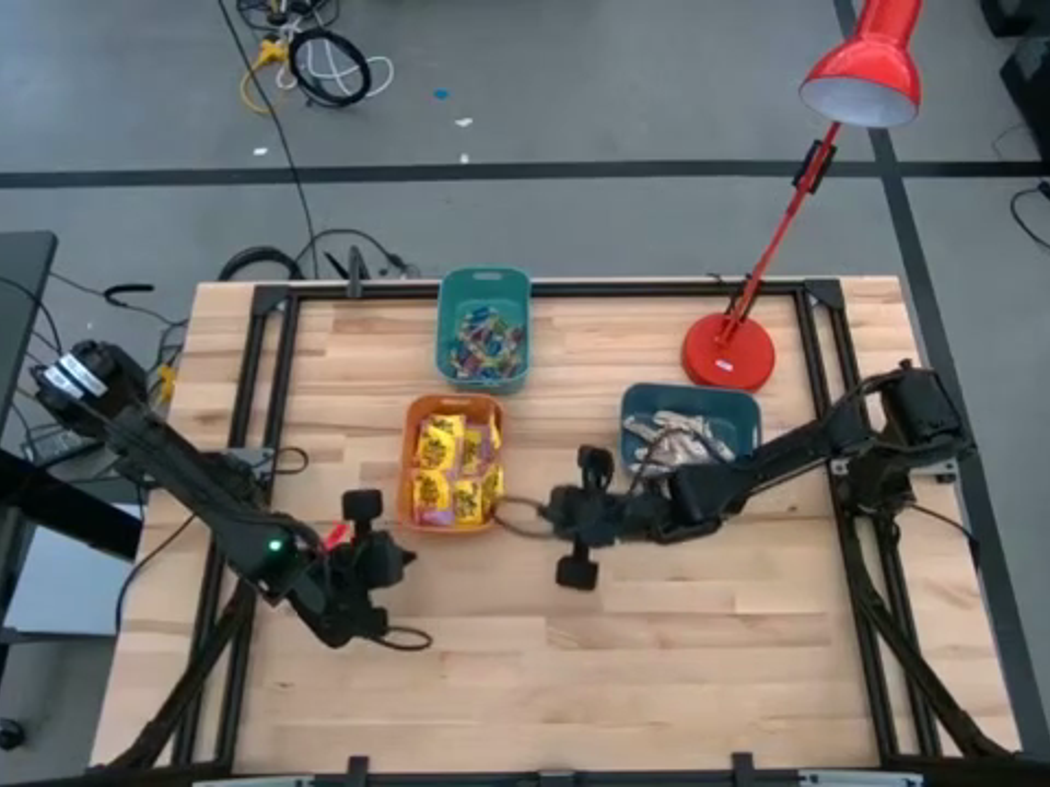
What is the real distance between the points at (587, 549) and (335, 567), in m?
0.311
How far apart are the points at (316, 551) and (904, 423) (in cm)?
63.5
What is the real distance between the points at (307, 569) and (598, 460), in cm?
37.9
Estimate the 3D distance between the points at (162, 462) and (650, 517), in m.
0.515
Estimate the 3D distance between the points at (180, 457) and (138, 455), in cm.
3.7
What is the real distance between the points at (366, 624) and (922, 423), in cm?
67.1
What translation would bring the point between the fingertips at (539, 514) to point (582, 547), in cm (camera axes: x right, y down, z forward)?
5.7, 2.9, -7.4
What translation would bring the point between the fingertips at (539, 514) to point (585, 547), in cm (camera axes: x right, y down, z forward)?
5.9, 2.9, -7.7
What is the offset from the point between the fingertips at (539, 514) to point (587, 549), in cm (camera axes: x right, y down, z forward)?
6.2, 3.2, -7.6
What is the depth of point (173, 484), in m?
0.701
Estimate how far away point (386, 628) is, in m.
0.875
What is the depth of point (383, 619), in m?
0.874
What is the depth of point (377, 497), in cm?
89.2
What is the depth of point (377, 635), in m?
0.867
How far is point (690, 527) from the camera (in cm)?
79.0
